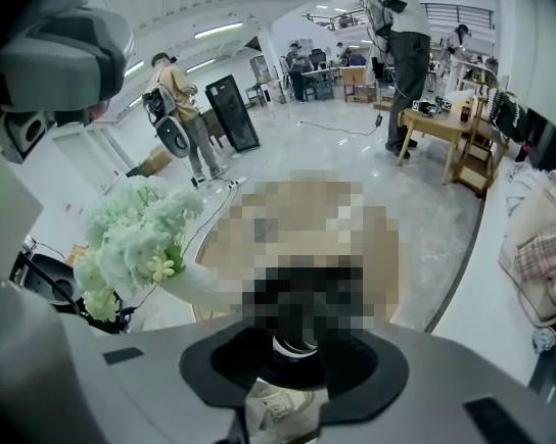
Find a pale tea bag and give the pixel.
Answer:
[275, 404]

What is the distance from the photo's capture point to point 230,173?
2.003m

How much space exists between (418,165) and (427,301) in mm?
1178

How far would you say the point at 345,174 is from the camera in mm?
1232

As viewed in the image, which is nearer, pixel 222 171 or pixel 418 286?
pixel 418 286

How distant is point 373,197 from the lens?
0.984m

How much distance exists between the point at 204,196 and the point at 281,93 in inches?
181.59

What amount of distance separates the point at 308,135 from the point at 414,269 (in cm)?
208.1

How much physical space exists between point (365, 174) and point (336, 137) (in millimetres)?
888

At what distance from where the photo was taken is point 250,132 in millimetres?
2118

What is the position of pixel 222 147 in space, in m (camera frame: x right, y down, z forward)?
(-1.176, -1.557, 3.036)

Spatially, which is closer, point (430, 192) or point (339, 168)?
point (430, 192)

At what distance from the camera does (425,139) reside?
48.25 inches

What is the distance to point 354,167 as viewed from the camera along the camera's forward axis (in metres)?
1.257

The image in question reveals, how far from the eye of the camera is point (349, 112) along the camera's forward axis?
7.496ft

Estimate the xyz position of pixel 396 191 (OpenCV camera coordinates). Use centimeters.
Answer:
(86.3, -24.4, 94.2)

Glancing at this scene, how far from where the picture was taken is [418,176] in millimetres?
951

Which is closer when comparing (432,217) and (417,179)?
(432,217)
